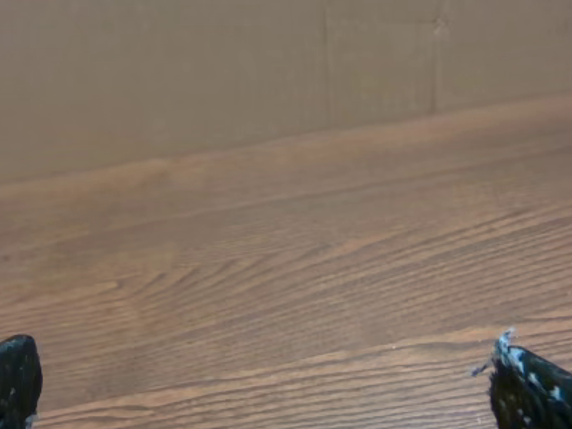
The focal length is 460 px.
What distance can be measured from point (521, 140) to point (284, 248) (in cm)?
32.7

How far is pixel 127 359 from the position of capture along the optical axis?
12.57 inches

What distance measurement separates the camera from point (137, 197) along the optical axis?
1.713 ft

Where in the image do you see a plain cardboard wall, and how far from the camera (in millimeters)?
[101,56], 539 millimeters

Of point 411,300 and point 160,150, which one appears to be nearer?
point 411,300

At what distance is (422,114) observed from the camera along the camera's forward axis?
64.1 centimetres

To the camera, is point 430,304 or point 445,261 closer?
point 430,304

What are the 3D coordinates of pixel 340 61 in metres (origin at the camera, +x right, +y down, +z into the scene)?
(0.069, -0.196, 0.590)

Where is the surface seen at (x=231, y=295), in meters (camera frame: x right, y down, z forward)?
(-0.043, 0.063, 0.365)

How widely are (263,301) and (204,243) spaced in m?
0.104

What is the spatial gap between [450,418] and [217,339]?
0.156m

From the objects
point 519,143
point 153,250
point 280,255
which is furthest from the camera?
point 519,143

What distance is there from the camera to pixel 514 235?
393 mm

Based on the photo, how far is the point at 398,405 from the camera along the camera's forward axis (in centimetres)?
27.1

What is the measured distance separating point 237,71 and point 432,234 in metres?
0.319

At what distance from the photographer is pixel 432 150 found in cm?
54.6

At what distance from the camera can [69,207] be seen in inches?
20.46

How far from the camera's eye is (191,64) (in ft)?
1.838
